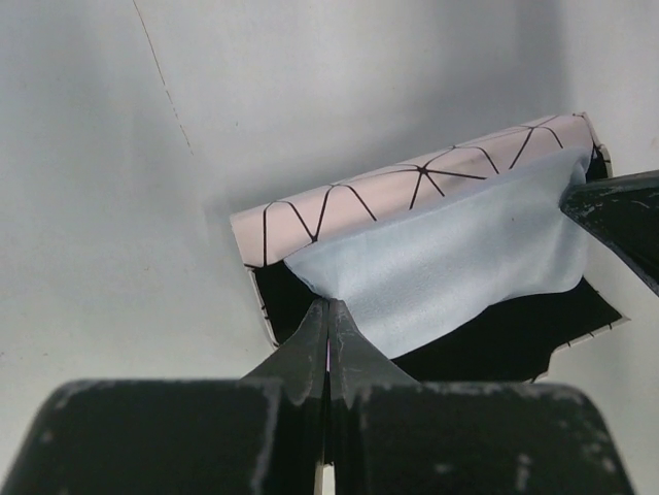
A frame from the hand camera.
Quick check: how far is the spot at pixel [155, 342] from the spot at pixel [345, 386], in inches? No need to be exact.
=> 5 in
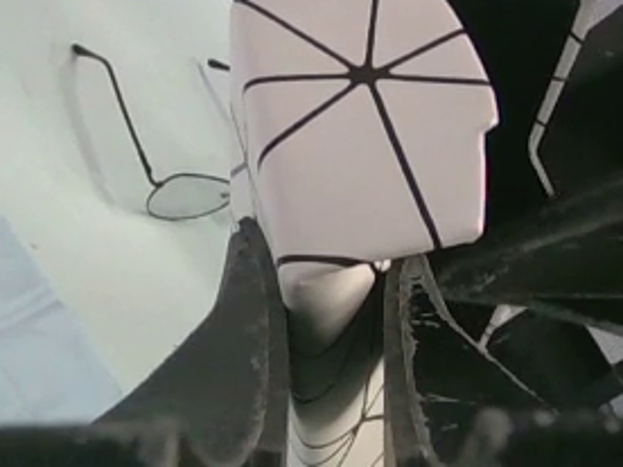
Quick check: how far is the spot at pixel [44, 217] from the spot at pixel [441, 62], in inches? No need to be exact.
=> 17 in
